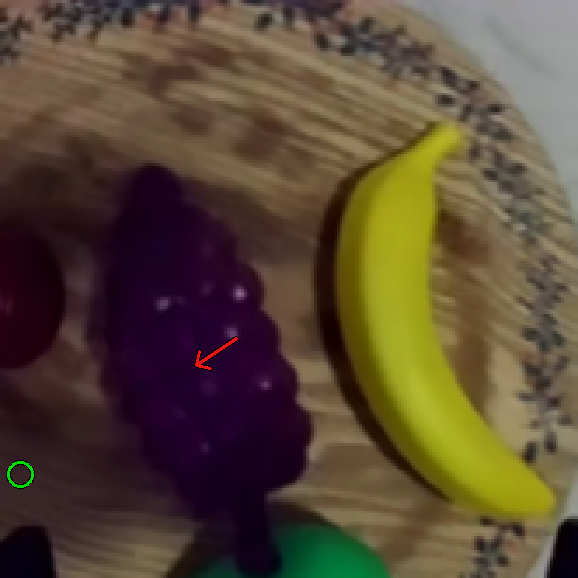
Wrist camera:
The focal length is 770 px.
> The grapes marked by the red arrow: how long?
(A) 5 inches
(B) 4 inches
(A)
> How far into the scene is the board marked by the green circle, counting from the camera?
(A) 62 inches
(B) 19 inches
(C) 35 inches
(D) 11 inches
(D)
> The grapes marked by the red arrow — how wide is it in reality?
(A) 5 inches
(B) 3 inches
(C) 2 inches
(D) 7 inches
(C)
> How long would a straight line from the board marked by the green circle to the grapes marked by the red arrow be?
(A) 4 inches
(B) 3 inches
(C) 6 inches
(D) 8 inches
(A)
